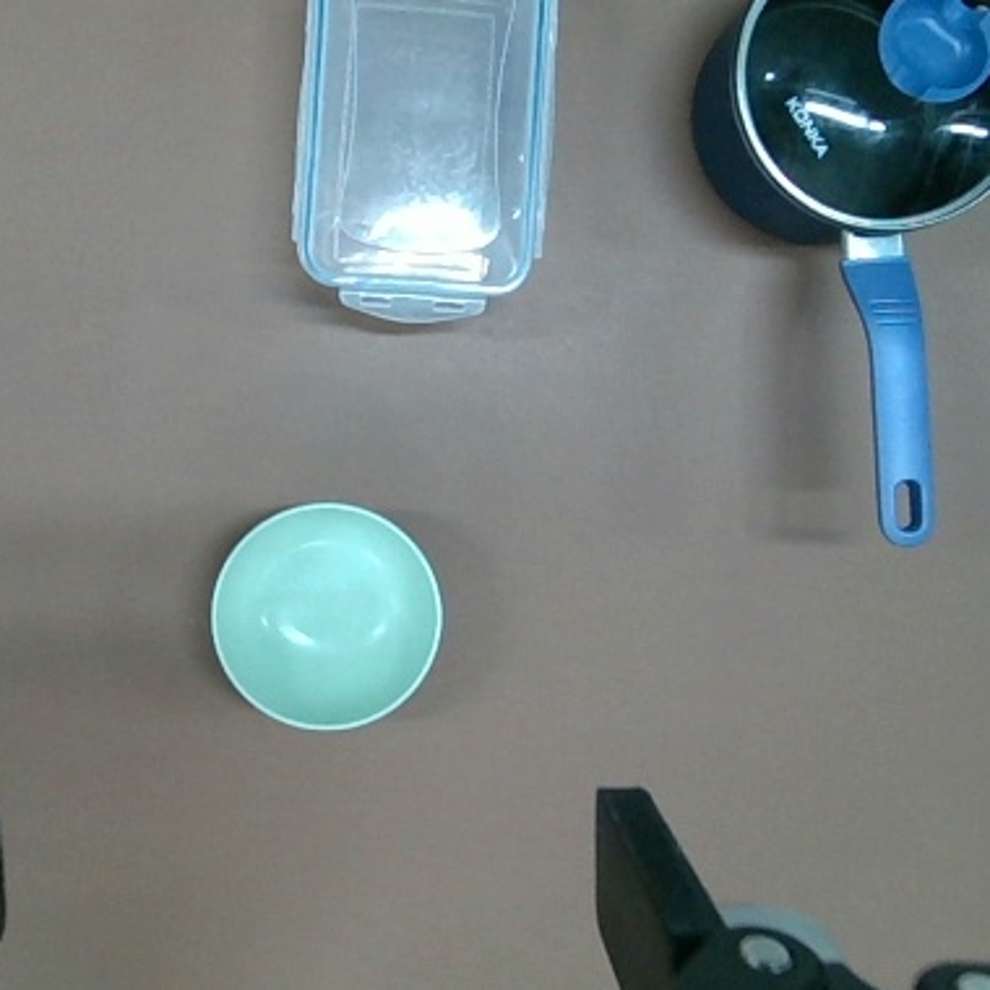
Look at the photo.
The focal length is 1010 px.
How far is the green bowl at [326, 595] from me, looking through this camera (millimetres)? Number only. 632
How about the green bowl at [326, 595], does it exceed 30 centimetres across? No
